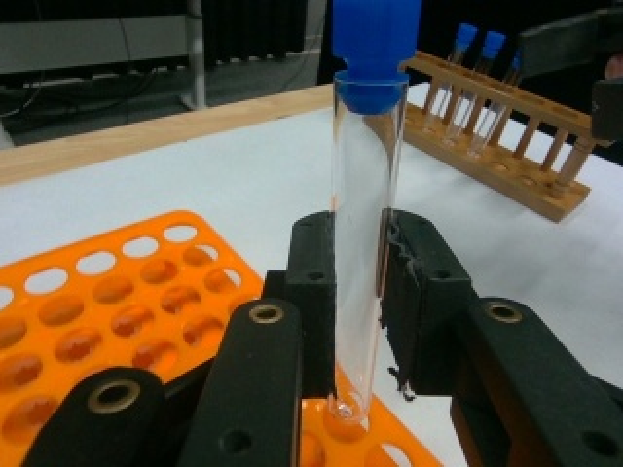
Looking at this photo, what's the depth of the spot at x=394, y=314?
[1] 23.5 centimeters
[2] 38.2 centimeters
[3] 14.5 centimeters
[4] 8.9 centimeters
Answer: [4]
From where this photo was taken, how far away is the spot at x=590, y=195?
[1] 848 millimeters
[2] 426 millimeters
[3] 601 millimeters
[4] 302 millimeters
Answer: [2]
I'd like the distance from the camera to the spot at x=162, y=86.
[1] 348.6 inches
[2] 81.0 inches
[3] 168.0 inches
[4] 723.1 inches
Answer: [2]
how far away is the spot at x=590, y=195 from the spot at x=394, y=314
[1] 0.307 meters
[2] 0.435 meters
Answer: [2]
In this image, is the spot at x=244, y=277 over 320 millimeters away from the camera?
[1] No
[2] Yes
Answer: [1]
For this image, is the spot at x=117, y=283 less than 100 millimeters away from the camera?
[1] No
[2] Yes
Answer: [1]
